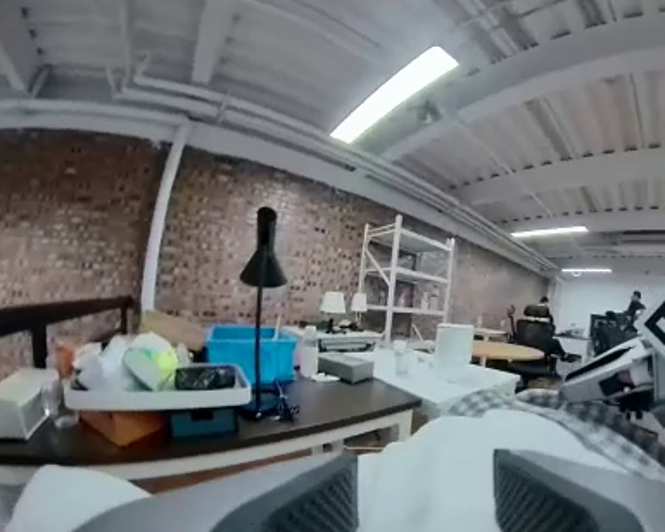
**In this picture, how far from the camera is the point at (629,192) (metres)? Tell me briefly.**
The distance between the lens and the point at (629,192) is 2.105 metres.

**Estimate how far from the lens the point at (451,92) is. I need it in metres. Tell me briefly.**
The depth of the point at (451,92) is 1.961 metres.

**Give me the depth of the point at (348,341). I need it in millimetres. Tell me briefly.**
The point at (348,341) is at a depth of 2189 millimetres.

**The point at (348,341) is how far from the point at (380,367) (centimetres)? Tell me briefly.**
The point at (380,367) and the point at (348,341) sit about 113.4 centimetres from each other.

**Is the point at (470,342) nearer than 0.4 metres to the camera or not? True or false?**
false

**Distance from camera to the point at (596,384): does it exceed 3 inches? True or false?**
true

